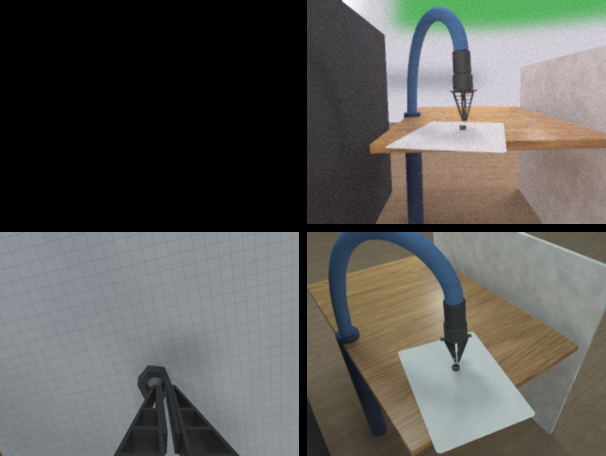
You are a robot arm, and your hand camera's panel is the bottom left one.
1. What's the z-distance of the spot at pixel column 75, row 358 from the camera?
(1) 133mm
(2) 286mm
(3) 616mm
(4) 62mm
1
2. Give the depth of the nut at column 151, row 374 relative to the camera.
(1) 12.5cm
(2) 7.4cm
1
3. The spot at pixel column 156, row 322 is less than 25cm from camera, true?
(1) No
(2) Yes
2
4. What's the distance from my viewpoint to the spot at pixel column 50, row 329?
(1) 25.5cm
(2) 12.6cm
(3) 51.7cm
2
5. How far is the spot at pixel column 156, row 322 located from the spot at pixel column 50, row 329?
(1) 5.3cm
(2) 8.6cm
2
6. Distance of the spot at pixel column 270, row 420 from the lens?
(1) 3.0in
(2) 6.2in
2
